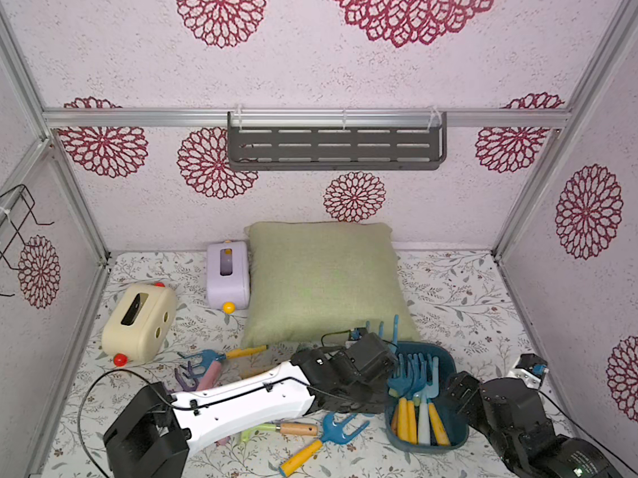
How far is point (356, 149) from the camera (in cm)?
95.6
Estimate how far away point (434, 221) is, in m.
1.22
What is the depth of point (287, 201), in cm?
115.8
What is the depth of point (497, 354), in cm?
102.7
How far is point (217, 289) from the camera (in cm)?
104.5
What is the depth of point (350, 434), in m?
0.90
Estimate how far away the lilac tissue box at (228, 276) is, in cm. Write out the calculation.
Actual size ≈ 10.8 cm
Edges: (206, 276), (249, 276)
Size in the image = 249 − 206 = 43 px
Focal length ≈ 420 px
Distance from the camera = focal length × actual size ÷ size in the image = 420 × 10.8 ÷ 43 = 105.5 cm
